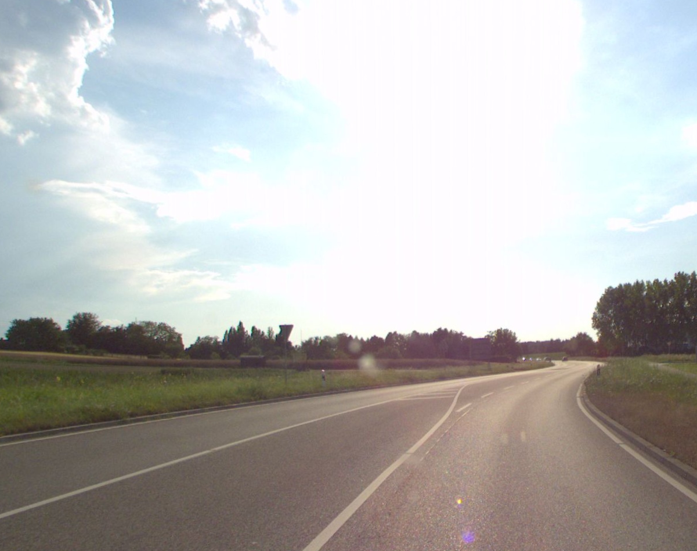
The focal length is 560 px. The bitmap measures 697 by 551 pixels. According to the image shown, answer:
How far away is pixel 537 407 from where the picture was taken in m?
16.0

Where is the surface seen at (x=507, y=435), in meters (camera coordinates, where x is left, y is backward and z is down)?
(-3.15, -10.45, 3.08)

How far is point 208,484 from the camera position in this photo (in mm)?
7171

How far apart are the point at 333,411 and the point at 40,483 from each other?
10007 mm

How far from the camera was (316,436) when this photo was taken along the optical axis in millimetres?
11217

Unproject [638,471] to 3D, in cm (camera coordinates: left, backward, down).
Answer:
(-386, -668, 255)

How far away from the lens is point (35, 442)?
1151cm

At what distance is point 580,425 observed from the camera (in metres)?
11.5

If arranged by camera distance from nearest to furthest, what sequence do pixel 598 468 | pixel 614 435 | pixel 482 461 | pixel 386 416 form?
pixel 598 468
pixel 482 461
pixel 614 435
pixel 386 416

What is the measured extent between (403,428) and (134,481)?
6.12 m

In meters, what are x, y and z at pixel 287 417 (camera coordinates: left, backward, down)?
(1.54, -15.48, 3.81)

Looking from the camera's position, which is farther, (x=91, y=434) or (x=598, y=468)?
(x=91, y=434)

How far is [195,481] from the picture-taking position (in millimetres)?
7257

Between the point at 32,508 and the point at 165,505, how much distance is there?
4.32 feet

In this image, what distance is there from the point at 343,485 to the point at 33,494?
3.51m

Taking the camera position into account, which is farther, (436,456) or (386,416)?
(386,416)

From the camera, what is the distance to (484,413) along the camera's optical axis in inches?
598

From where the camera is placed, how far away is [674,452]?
7055mm

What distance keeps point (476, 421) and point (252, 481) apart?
7.12 meters

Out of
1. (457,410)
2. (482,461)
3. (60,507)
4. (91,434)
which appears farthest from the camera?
(457,410)

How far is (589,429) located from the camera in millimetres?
10838

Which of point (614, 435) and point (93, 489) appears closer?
point (93, 489)

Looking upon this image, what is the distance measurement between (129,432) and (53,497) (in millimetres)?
6236
